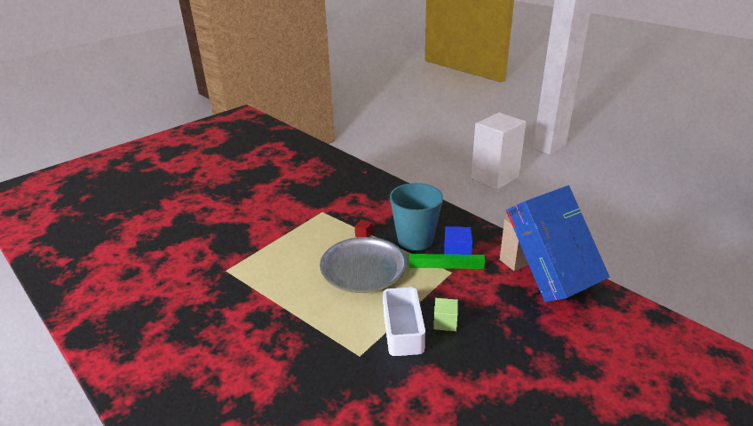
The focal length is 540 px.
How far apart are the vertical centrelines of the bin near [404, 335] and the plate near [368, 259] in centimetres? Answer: 14.3
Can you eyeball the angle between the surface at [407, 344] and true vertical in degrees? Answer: 0
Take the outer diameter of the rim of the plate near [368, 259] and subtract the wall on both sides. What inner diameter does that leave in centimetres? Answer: 12.8
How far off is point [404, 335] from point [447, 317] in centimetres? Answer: 7.4
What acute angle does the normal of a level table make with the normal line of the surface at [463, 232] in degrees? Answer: 0
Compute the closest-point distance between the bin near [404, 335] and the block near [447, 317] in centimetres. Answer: 1.8
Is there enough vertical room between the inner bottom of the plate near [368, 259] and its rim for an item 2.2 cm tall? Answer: no
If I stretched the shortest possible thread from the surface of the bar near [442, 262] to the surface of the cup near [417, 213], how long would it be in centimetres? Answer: 3.2
